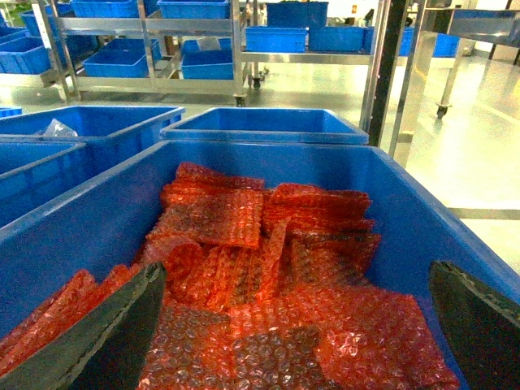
40 cm forward along the gripper axis — would that still leave it short of the big blue bin at (416,231)?
(A) No
(B) Yes
Answer:
(A)
Tell me the sideways offset of the big blue bin at (416,231) relative to the end effector.
(A) right 13.2 cm
(B) left 13.2 cm
Answer:
(A)
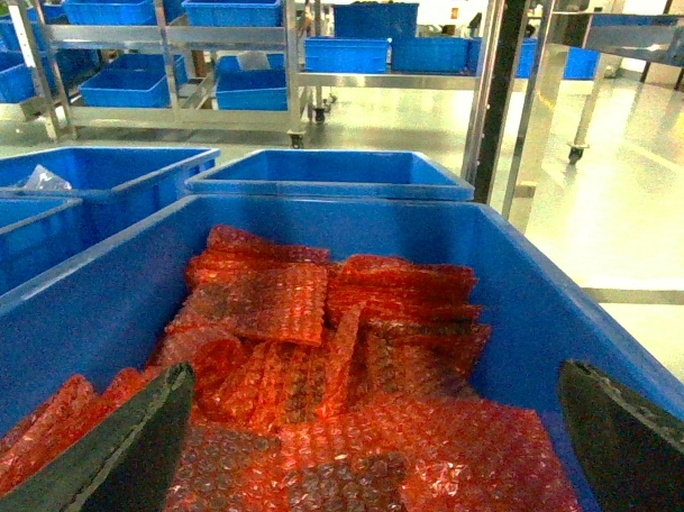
40 cm forward along the gripper axis — would that still leave it short of the big blue bin at (91,319)?
(A) No
(B) Yes
Answer:
(A)
Tell me the sideways offset of the big blue bin at (91,319) relative to the end effector.
(A) right 18.4 cm
(B) left 18.4 cm
Answer:
(B)
